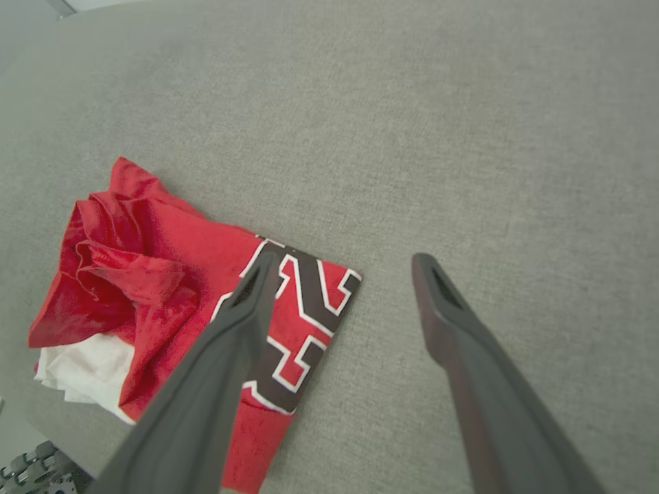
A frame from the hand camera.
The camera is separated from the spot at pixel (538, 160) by 210 mm.
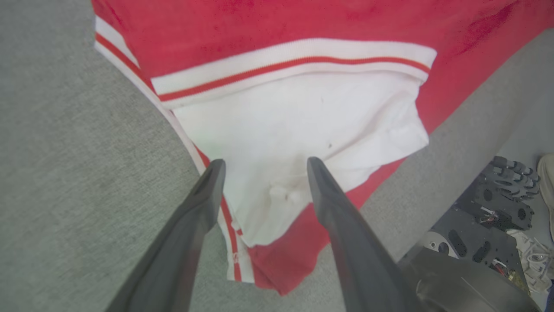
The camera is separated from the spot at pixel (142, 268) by 57 mm.
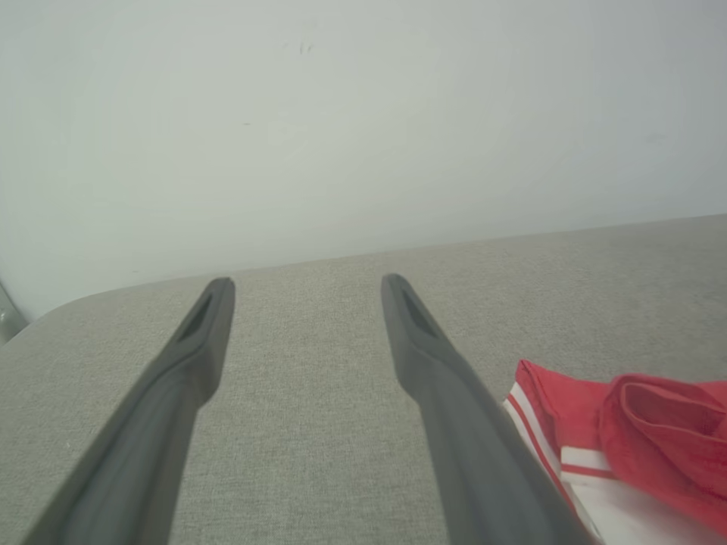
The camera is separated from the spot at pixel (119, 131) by 541 mm.
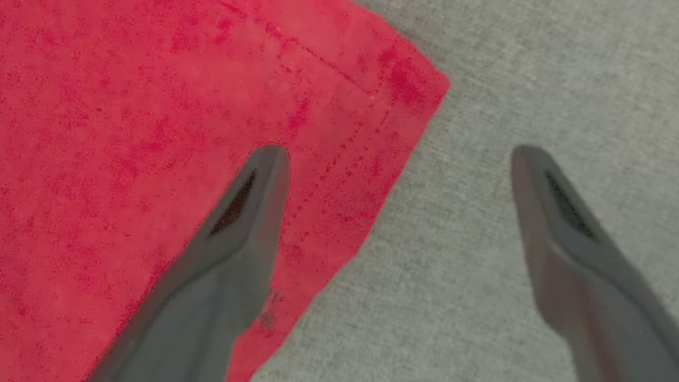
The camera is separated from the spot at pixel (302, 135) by 146 mm.
